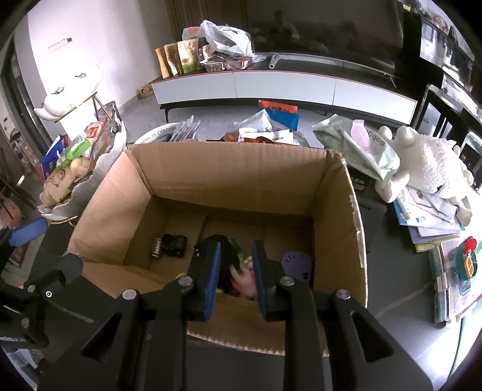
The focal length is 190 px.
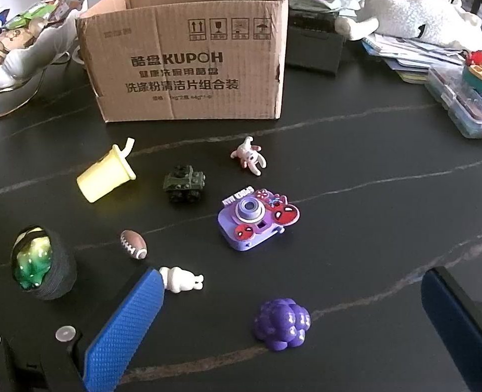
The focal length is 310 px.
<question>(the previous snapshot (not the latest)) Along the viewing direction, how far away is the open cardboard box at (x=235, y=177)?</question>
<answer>177 millimeters.</answer>
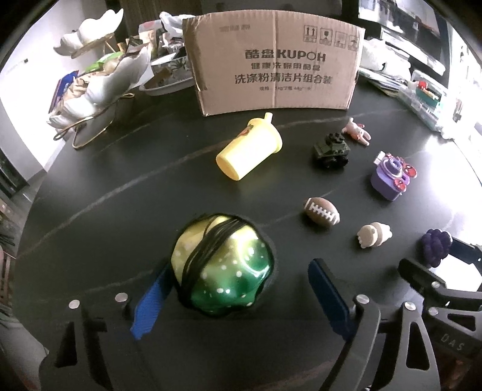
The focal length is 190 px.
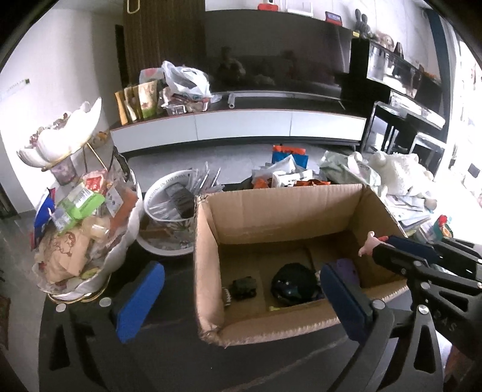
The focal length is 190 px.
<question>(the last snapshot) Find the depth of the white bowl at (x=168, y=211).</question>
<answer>308 millimeters.</answer>
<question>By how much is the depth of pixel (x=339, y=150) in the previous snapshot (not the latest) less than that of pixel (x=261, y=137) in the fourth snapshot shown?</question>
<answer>1058 millimeters.</answer>
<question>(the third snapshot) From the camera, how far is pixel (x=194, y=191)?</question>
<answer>174 millimeters.</answer>
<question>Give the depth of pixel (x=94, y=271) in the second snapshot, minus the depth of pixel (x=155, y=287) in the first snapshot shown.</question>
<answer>133 millimeters.</answer>
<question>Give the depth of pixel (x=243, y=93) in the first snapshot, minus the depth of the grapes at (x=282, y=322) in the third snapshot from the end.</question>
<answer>897 millimeters.</answer>
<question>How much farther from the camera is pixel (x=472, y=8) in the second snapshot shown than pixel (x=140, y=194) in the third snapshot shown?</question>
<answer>1124 millimeters.</answer>
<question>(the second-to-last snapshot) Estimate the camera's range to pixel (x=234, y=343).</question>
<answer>106 millimeters.</answer>
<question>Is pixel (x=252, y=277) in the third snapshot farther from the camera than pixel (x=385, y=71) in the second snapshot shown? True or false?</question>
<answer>False.</answer>
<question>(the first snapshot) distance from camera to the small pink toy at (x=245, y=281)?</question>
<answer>180 millimeters.</answer>
